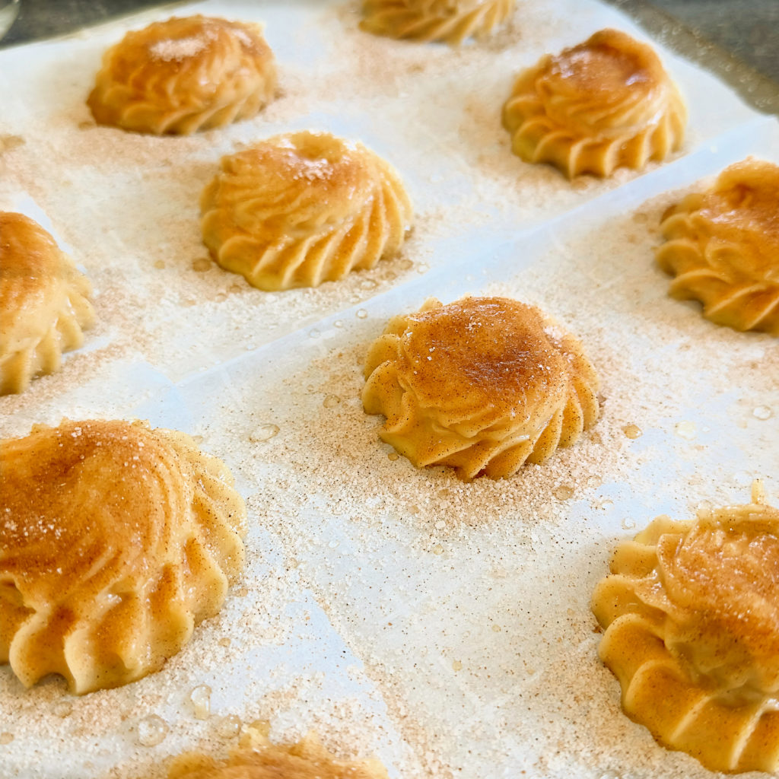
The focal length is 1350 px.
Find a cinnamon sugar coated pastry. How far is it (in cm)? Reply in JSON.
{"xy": [479, 386], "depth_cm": 28.5}
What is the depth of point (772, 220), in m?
0.322
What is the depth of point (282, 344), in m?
0.314
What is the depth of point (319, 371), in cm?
31.0
